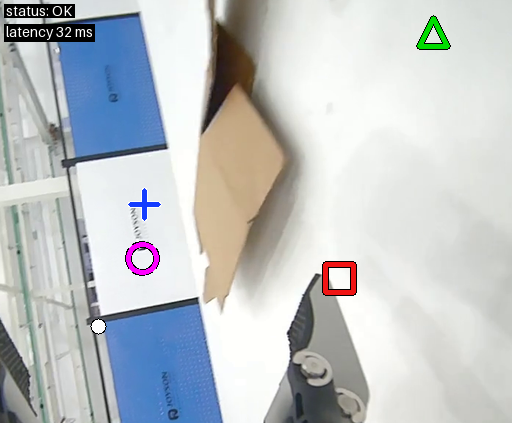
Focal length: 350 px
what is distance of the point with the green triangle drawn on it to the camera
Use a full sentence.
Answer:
Looking through the camera, the point with the green triangle drawn on it is about 12 cm away.
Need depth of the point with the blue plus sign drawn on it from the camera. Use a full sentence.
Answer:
In this image, the depth of the point with the blue plus sign drawn on it is roughly 288 cm.
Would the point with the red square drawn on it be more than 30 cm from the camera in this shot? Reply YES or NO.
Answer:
NO.
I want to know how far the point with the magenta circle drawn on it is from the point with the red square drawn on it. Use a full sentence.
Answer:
The Euclidean distance from the point with the magenta circle drawn on it to the point with the red square drawn on it measures 275 cm.
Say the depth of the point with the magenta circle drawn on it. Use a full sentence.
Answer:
Measured from the camera, the point with the magenta circle drawn on it is 273 cm away.
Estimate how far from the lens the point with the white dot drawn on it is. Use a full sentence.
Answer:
In camera coordinates, the point with the white dot drawn on it has a depth of 256 cm.
